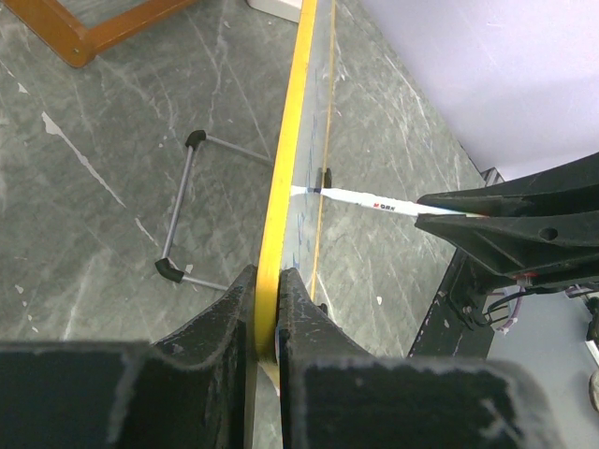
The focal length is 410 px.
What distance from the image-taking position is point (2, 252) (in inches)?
10.80

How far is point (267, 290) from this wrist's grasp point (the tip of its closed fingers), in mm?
30

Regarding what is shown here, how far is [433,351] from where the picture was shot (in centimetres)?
52.3

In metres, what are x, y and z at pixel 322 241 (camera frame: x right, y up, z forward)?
(0.026, -0.020, 0.467)

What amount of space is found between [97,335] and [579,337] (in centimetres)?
89.0

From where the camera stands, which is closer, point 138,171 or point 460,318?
point 138,171

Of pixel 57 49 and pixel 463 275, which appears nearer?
pixel 57 49

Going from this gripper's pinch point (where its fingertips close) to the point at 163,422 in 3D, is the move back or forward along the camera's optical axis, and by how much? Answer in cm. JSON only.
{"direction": "back", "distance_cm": 10.8}

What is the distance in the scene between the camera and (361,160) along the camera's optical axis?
56.7cm

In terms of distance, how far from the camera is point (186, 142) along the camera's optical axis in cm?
39.4

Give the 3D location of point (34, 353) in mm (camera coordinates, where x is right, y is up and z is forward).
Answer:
(-24, -12, 35)

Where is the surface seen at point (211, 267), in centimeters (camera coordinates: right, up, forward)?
(-8.1, -4.0, 36.9)

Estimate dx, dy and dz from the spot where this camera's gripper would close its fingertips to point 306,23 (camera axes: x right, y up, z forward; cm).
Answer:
(1.3, 10.2, 1.9)

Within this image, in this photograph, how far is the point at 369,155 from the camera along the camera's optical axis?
58.1 cm

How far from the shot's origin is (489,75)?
0.739m

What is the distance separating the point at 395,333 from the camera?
1.619 feet

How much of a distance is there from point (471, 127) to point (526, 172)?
139 millimetres

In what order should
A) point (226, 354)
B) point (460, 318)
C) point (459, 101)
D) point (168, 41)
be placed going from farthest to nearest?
point (459, 101), point (460, 318), point (168, 41), point (226, 354)

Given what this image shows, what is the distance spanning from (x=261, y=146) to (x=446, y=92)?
19.74 inches

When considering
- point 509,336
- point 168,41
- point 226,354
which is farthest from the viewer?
point 509,336

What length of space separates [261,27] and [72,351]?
563mm

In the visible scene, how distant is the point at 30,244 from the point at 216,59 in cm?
28.6

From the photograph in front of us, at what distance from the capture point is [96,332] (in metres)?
0.295

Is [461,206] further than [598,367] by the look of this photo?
No

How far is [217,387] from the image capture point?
53mm

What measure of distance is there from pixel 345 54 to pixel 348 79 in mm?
48

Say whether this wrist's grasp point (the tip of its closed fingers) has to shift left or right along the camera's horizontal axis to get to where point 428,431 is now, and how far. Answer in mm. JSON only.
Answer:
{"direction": "right", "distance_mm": 20}
